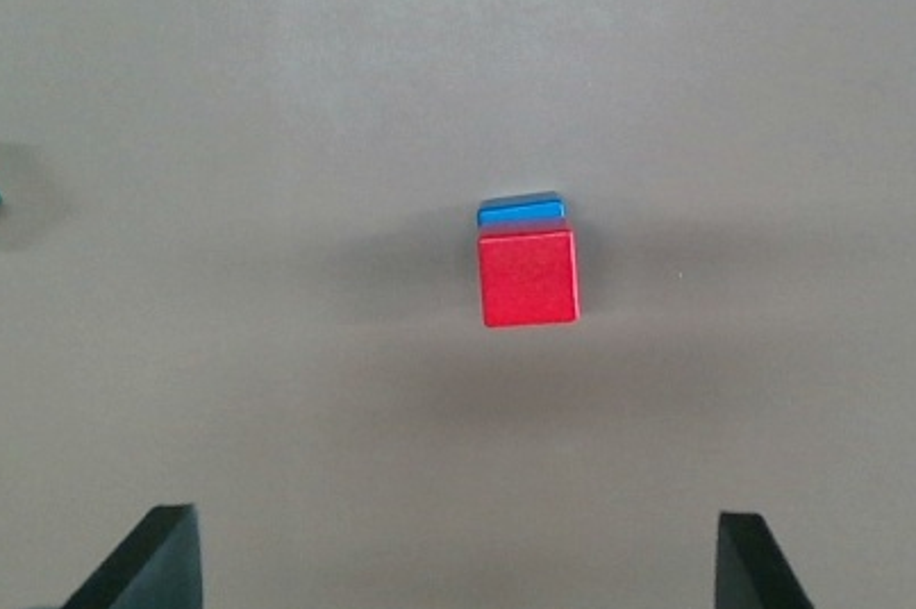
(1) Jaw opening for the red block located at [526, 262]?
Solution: 5.1 centimetres
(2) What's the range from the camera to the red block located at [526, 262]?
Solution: 45.7 centimetres
